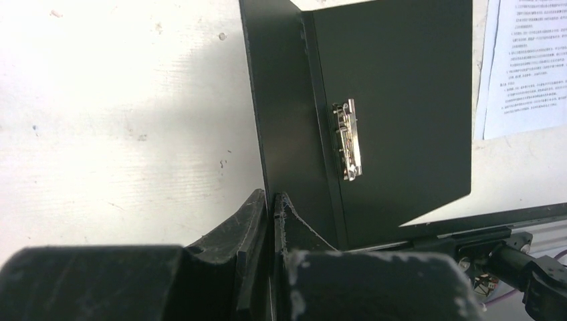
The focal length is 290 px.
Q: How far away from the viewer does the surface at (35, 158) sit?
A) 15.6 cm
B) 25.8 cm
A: B
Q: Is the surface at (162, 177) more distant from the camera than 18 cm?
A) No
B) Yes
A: B
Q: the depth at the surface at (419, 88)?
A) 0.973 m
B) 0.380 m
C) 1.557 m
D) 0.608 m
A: B
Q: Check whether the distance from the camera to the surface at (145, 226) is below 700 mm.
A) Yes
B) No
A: A
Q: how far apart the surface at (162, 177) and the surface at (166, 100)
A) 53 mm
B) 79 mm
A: B
